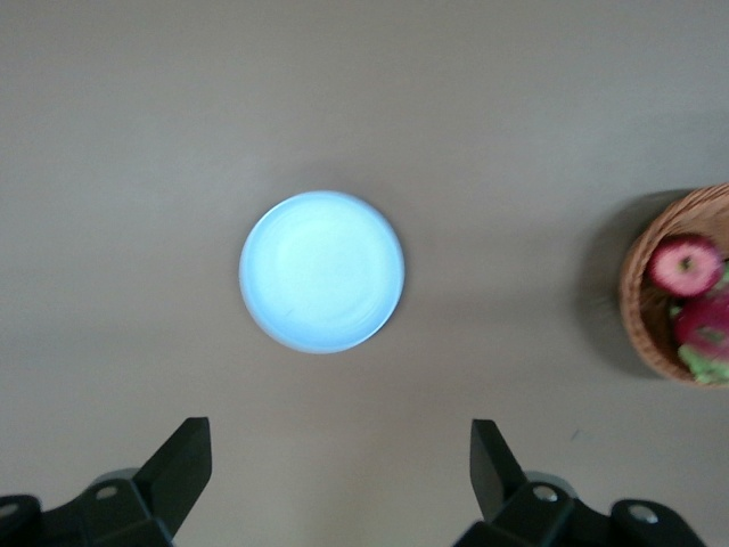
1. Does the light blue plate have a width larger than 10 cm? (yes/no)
Yes.
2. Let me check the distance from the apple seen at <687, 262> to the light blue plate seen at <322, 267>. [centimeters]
My estimate is 41.6 cm.
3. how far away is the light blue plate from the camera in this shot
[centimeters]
Its depth is about 56.3 cm.
